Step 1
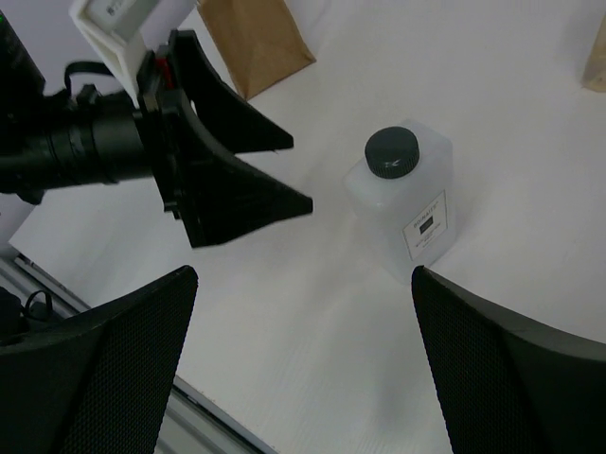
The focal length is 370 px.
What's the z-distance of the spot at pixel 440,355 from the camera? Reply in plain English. Relative to the camera, the spot at pixel 440,355 sits at a depth of 11.8 cm.
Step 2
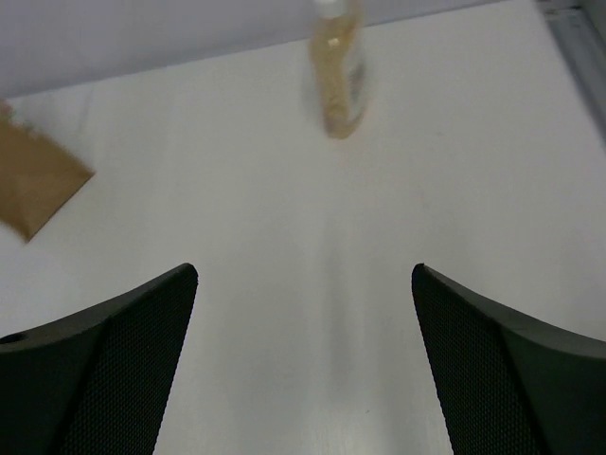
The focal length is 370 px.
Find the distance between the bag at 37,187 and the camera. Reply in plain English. The camera's distance to the bag at 37,187 comes out to 51.0 cm.
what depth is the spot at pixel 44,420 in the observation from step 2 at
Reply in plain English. The picture puts the spot at pixel 44,420 in the observation from step 2 at a depth of 6.8 cm.
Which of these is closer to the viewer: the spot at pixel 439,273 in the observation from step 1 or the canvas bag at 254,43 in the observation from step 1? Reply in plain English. Looking at the spot at pixel 439,273 in the observation from step 1 and the canvas bag at 254,43 in the observation from step 1, what sits nearer the lens is the spot at pixel 439,273 in the observation from step 1.
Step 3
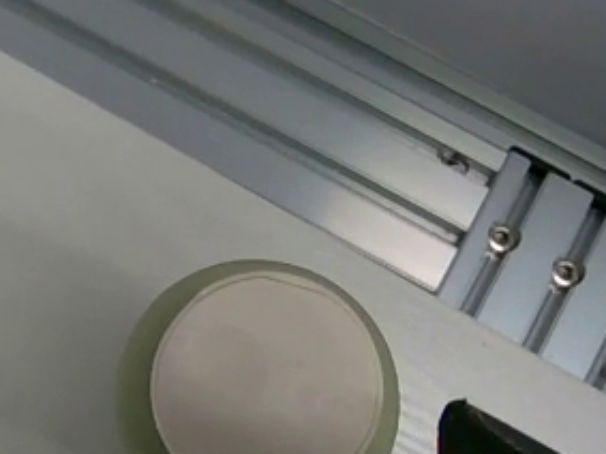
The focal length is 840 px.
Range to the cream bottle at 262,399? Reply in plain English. The cream bottle at 262,399 has a depth from the camera of 16.0 cm.
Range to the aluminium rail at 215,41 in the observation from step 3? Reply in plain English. Seen from the camera, the aluminium rail at 215,41 in the observation from step 3 lies at a depth of 37.1 cm.
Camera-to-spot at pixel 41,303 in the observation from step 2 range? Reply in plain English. The spot at pixel 41,303 in the observation from step 2 appears at a camera distance of 48.2 cm.
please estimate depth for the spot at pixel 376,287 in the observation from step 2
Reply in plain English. The spot at pixel 376,287 in the observation from step 2 appears at a camera distance of 40.9 cm.
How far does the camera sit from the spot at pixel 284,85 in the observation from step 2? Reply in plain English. In camera coordinates, the spot at pixel 284,85 in the observation from step 2 has a depth of 56.7 cm.
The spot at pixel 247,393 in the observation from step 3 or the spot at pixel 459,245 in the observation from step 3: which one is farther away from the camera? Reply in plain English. Of the spot at pixel 247,393 in the observation from step 3 and the spot at pixel 459,245 in the observation from step 3, the camera is farther from the spot at pixel 459,245 in the observation from step 3.
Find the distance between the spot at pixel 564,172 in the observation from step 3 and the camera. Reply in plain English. The camera is separated from the spot at pixel 564,172 in the observation from step 3 by 37.4 cm.
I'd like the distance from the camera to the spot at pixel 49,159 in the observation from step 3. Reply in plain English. Along the camera's viewing axis, the spot at pixel 49,159 in the observation from step 3 is 33.0 cm out.
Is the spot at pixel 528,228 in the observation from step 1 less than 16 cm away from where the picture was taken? No.
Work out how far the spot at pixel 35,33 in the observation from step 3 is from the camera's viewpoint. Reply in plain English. The spot at pixel 35,33 in the observation from step 3 lies at roughly 35.3 cm from the camera.
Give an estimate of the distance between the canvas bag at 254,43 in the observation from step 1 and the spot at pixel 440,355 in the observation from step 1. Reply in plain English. The canvas bag at 254,43 in the observation from step 1 and the spot at pixel 440,355 in the observation from step 1 are 55.0 cm apart.
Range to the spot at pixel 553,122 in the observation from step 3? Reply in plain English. The picture puts the spot at pixel 553,122 in the observation from step 3 at a depth of 38.3 cm.
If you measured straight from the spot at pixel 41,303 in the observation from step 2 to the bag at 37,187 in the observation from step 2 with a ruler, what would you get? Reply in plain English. The distance from the spot at pixel 41,303 in the observation from step 2 to the bag at 37,187 in the observation from step 2 is 15.9 cm.
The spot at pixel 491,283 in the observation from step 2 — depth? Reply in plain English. Looking through the camera, the spot at pixel 491,283 in the observation from step 2 is about 38.8 cm away.
